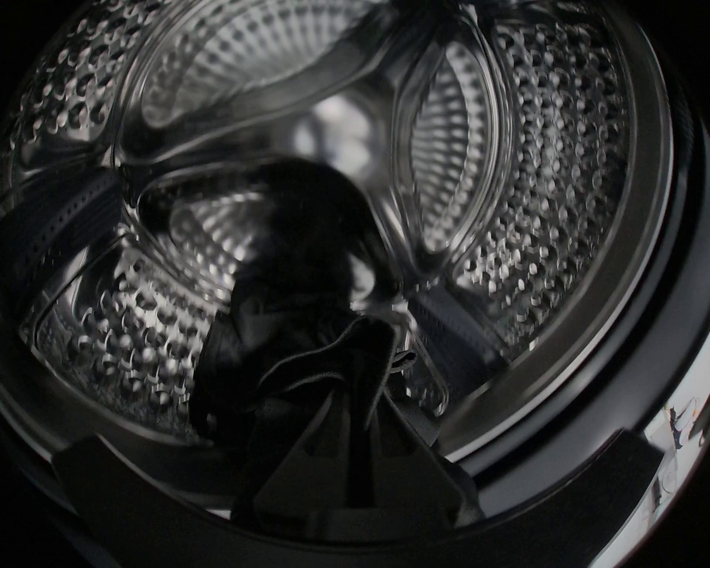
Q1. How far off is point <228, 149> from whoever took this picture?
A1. 134 mm.

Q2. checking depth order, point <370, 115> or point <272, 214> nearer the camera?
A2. Point <370, 115>.

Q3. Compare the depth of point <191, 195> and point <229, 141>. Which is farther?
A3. Point <191, 195>.

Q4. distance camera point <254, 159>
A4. 146 mm.

